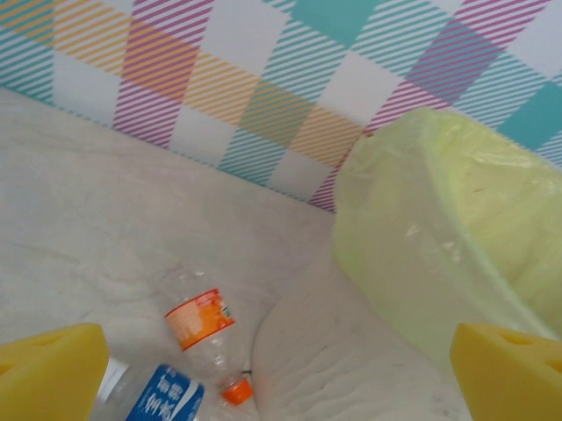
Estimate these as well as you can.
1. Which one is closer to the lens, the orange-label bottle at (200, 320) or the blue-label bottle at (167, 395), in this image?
The blue-label bottle.
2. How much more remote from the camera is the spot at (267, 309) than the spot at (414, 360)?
Around 9.9 inches.
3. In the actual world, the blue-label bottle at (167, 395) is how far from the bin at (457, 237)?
Around 9.8 inches.
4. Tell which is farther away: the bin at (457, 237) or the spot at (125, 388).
The spot at (125, 388).
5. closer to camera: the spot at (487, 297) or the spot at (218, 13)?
The spot at (487, 297).
